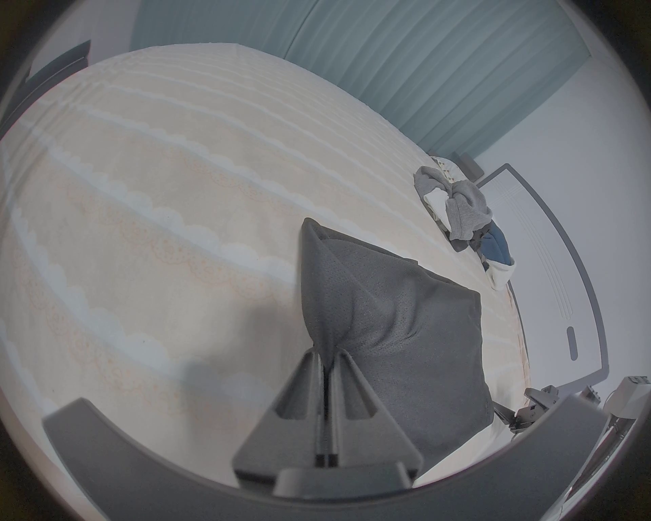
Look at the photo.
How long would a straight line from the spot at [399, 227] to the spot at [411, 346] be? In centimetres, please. My estimate is 16.1 centimetres.
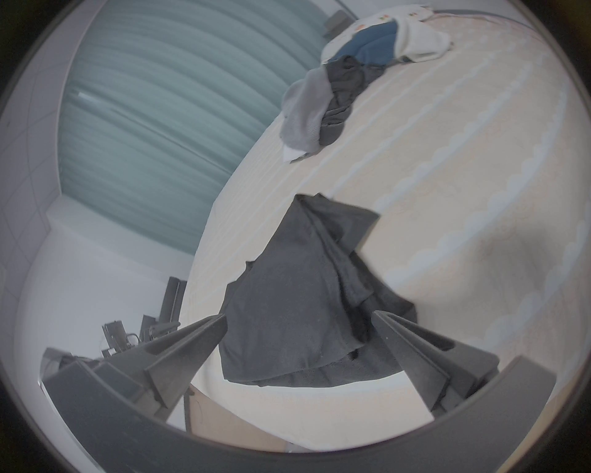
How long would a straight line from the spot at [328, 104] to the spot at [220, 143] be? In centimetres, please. My estimate is 137.0 centimetres.
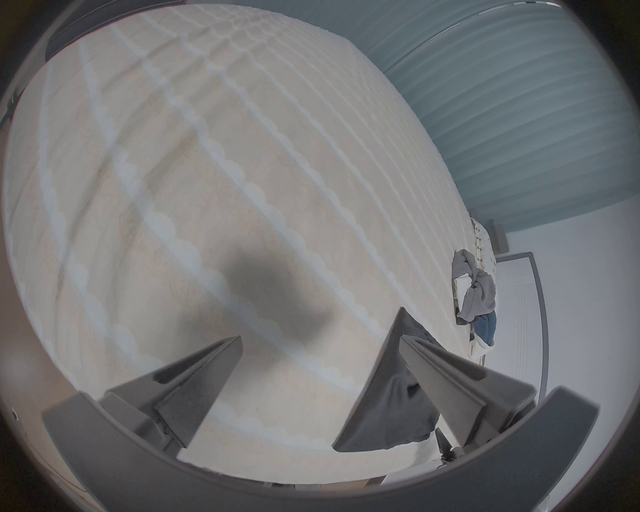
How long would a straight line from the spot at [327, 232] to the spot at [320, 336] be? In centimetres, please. My estimate is 10.8 centimetres.
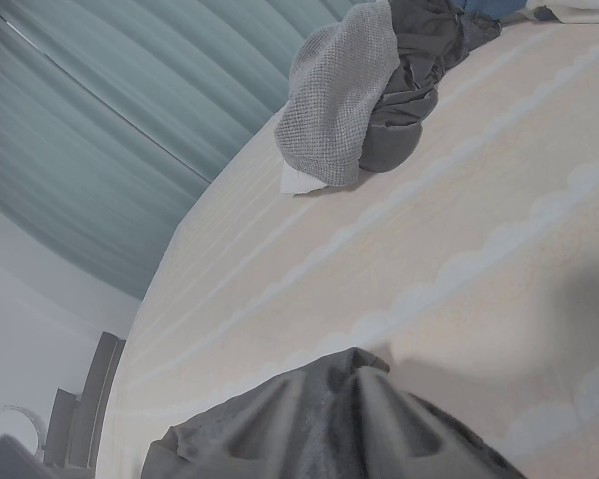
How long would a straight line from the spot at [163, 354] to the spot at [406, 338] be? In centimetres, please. My estimate is 43.5 centimetres.
